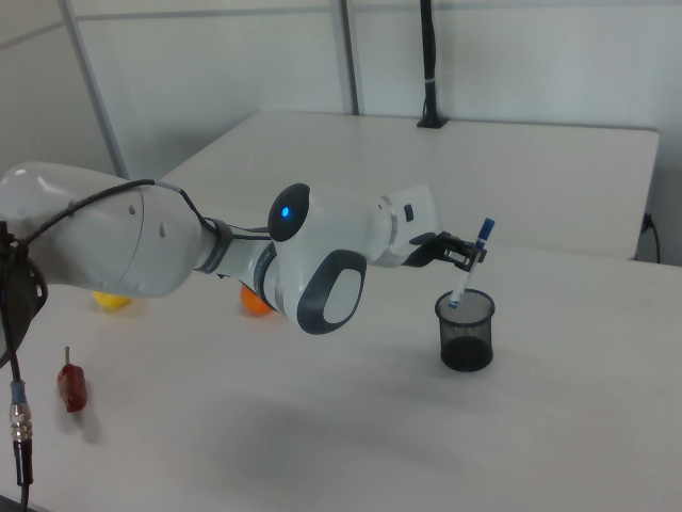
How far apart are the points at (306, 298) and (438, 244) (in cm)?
21.0
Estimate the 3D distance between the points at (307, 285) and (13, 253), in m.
0.319
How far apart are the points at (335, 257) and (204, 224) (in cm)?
15.5
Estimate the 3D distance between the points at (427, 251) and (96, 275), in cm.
42.3
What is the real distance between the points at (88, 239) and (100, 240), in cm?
1.0
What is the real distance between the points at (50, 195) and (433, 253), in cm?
47.8
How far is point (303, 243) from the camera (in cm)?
71.4
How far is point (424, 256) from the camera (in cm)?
84.2
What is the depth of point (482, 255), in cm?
94.3
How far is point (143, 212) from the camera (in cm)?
59.2
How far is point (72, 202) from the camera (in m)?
0.550
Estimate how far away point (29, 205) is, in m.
0.533
